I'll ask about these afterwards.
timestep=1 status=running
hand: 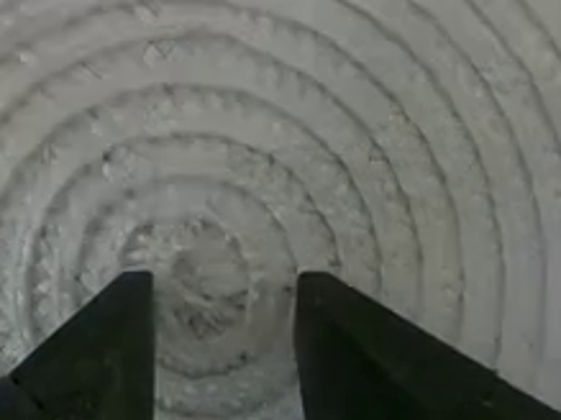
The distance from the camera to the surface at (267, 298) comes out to 4.5 inches.
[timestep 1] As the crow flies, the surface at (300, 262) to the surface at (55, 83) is 1.6 inches.
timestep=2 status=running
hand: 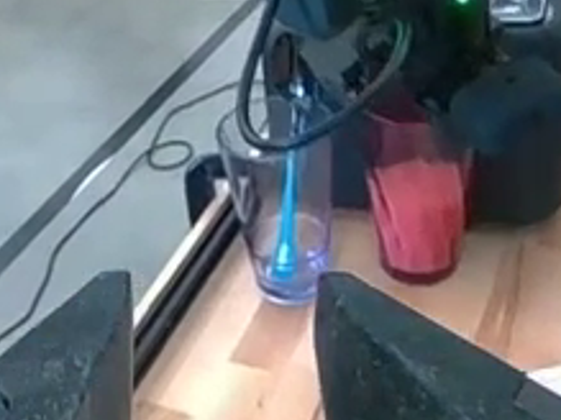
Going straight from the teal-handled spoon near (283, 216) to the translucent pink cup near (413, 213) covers 3.7 inches.
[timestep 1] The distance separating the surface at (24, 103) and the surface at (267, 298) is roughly 1.6 inches.
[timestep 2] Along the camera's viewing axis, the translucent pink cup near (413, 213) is 24.9 inches out.
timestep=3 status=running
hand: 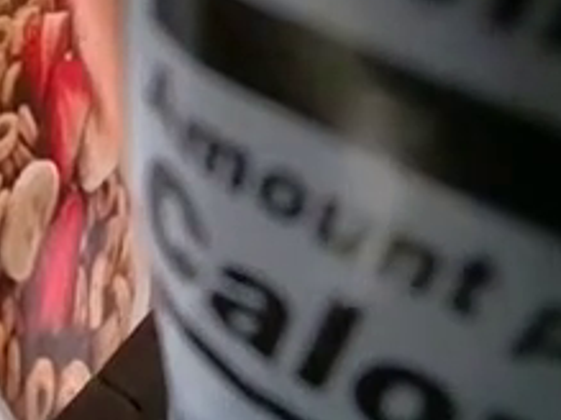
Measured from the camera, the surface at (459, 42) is 2.0 inches away.
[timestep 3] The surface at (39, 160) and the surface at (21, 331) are 1.2 inches apart.
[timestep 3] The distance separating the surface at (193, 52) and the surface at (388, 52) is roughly 0.5 inches.
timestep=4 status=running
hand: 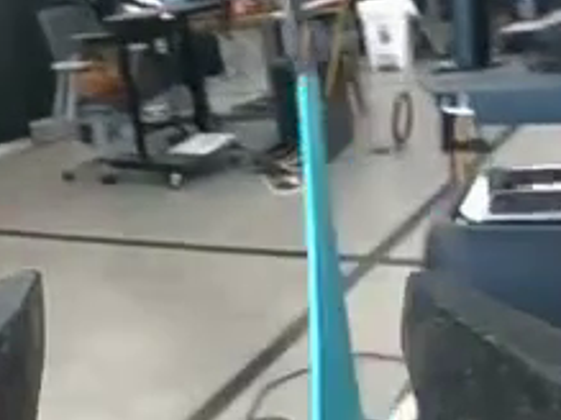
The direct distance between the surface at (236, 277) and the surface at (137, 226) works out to 35.5 inches.
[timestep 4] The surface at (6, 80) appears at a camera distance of 195.8 inches.
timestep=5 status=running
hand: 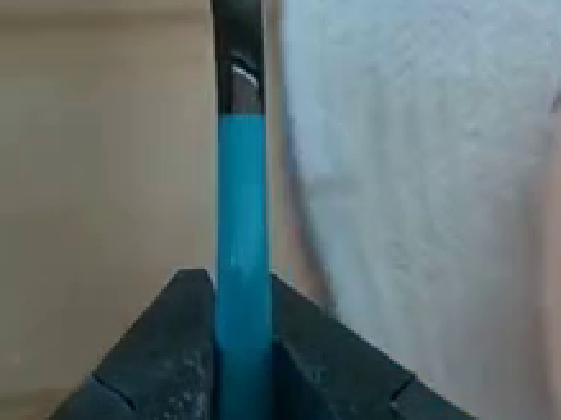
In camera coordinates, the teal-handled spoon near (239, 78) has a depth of 3.7 inches.
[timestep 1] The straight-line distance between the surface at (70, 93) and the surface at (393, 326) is 2.0 inches.
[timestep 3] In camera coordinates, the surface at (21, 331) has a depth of 5.6 inches.
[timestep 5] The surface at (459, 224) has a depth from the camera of 5.4 inches.
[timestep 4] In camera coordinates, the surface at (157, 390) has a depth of 92.9 inches.
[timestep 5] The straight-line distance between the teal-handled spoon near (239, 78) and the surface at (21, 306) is 1.9 inches.
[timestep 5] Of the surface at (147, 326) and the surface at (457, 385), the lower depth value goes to the surface at (147, 326).
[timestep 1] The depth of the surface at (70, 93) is 4.2 inches.
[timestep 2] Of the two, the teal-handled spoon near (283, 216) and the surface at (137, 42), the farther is the surface at (137, 42).
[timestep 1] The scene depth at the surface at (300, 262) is 4.5 inches.
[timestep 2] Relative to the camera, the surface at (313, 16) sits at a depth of 17.8 inches.
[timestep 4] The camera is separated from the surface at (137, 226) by 149.2 inches.
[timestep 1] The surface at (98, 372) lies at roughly 2.9 inches from the camera.
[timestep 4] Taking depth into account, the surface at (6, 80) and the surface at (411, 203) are 107.8 inches apart.
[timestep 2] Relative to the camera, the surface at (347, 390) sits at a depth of 3.7 inches.
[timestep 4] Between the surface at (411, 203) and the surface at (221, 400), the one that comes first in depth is the surface at (221, 400).
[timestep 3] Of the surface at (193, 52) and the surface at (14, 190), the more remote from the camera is the surface at (14, 190).
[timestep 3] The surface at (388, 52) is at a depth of 2.0 inches.
